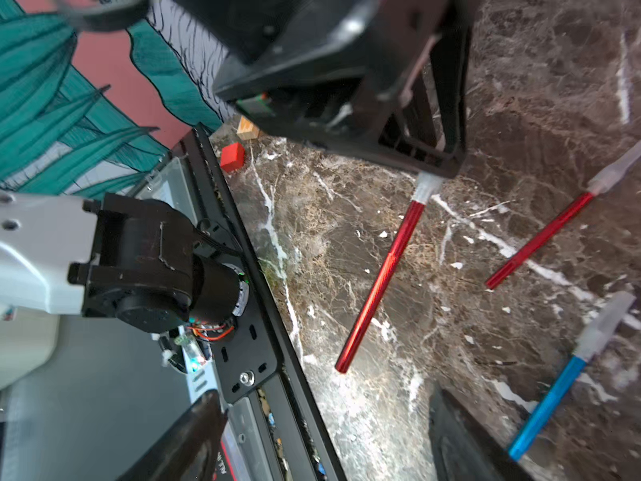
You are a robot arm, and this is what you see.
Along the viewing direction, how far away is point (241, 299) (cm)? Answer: Around 29.1 cm.
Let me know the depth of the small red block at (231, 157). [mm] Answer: Around 381 mm.
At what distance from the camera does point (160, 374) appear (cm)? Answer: Around 32.3 cm.
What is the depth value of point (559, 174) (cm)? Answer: Around 21.4 cm.
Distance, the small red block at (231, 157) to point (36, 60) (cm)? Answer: Around 25.2 cm.
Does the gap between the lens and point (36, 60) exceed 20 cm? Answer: Yes.
